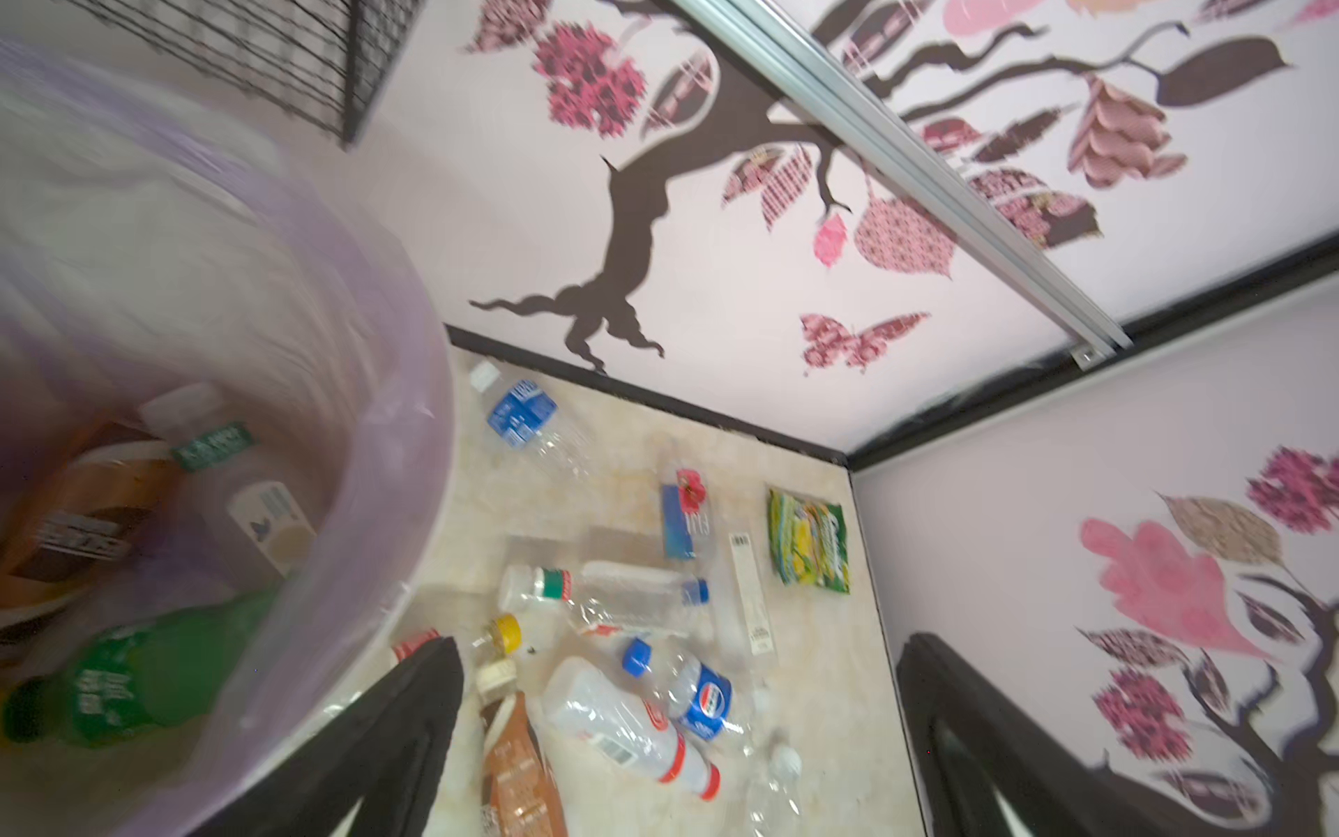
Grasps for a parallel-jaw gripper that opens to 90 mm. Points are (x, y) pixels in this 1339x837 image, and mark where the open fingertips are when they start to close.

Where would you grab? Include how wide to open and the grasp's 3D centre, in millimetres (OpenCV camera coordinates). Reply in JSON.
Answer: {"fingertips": [[623, 785], [651, 696]], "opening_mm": 72, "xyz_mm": [-38, 308, 452]}

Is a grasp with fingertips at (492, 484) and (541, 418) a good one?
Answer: No

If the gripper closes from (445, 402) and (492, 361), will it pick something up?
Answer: No

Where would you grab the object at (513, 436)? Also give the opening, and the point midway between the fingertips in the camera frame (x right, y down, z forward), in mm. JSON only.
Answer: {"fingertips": [[481, 428], [558, 421]], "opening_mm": 87, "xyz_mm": [-169, 26, 508]}

